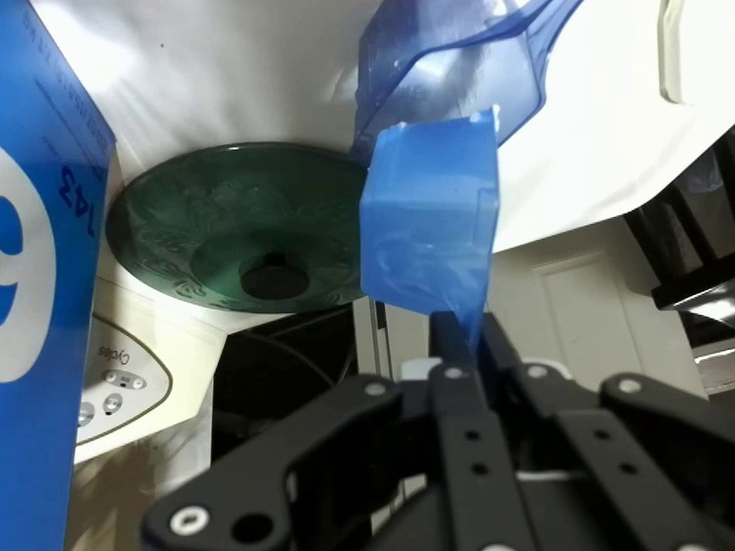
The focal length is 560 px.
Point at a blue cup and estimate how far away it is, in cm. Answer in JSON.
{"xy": [468, 83], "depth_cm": 22.8}
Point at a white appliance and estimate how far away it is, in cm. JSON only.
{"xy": [238, 83], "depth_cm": 30.2}
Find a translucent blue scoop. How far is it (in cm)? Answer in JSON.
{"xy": [430, 222], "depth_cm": 16.0}
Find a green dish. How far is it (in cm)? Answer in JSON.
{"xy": [231, 206], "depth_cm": 36.8}
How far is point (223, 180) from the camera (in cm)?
35.4
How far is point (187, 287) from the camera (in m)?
0.461
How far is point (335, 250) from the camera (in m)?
0.421
